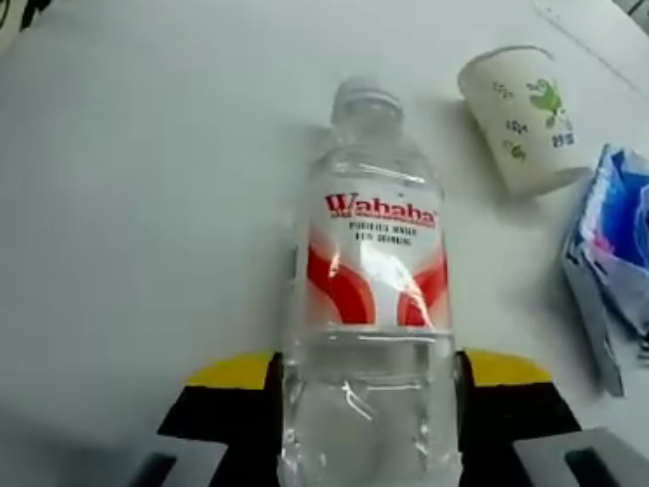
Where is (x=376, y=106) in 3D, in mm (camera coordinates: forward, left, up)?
(145, -21, 57)

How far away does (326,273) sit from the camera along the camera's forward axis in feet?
0.349

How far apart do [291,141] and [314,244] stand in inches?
3.41

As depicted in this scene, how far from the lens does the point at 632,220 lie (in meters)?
0.195

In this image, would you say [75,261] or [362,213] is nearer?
[362,213]

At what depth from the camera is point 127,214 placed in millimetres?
147

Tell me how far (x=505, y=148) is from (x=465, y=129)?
0.141 feet

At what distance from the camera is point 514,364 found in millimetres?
91

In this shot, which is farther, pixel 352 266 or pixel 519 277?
pixel 519 277

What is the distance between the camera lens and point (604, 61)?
0.379 metres

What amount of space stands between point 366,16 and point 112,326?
257mm

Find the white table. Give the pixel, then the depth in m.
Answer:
[112,159], 0.151 m

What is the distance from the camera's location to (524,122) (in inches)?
6.73

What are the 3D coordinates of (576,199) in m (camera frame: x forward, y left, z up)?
(0.232, -0.192, 0.029)

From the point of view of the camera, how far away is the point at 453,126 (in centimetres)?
21.7

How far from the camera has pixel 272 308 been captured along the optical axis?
152mm

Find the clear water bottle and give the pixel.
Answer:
(369,300)

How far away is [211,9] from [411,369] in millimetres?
234

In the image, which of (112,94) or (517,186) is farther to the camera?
(517,186)
